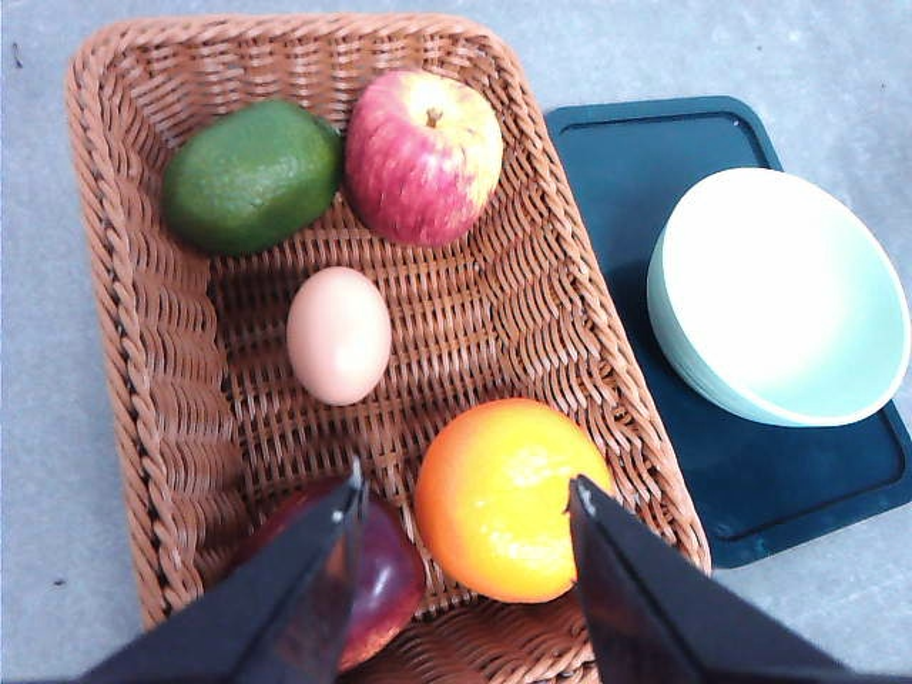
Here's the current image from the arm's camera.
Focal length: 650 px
Operator: Next, the distance between the basket located at (502, 312) and the green fruit located at (254, 177). Use cm. A rough figure will do. Tell me briefly.
Robot: Roughly 13 centimeters in a straight line.
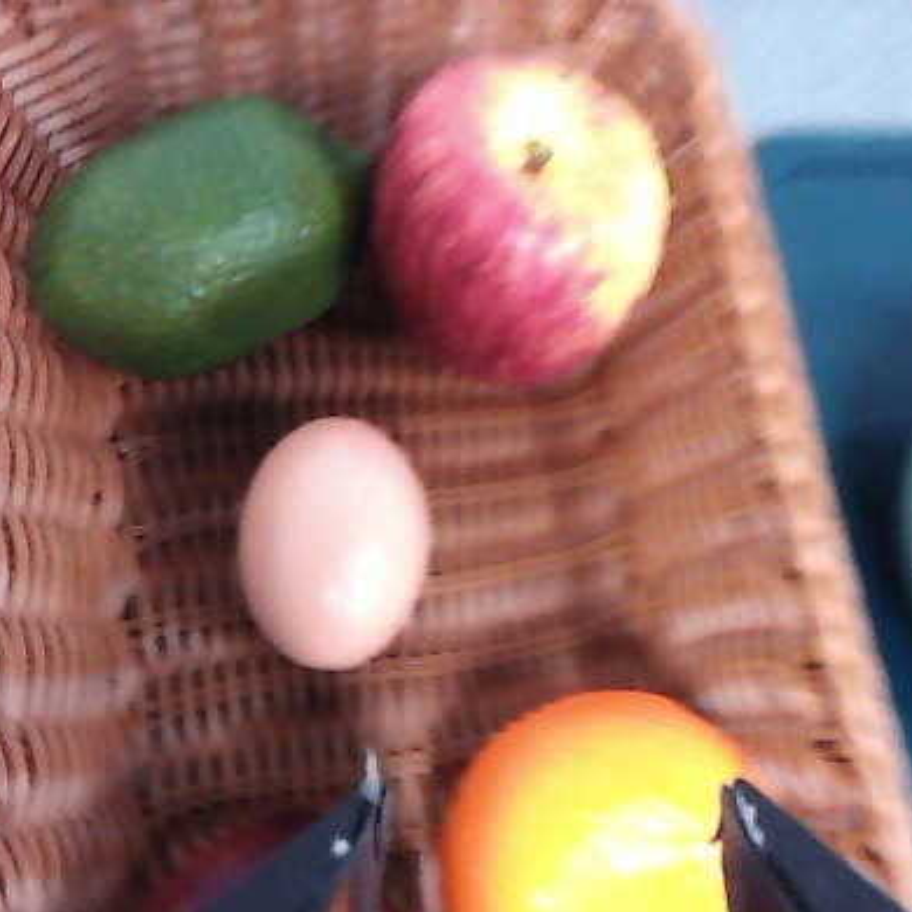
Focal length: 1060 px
Operator: Next, the distance between the green fruit located at (199, 239) and the red apple located at (522, 197). Use cm. A rough figure will do. Tell me briefly.
Robot: Roughly 7 centimeters in a straight line.
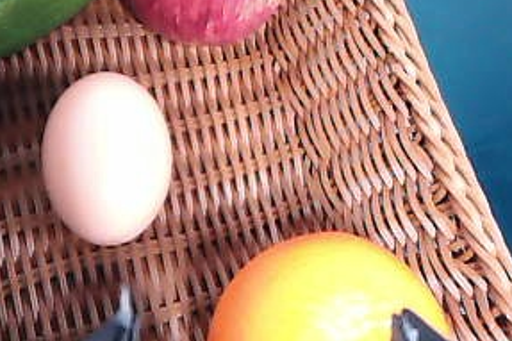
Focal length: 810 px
Operator: Next, the distance between the egg located at (104, 152) and the basket located at (311, 125). Use cm. A rough figure will do. Tell me briefly.
Robot: Roughly 9 centimeters in a straight line.
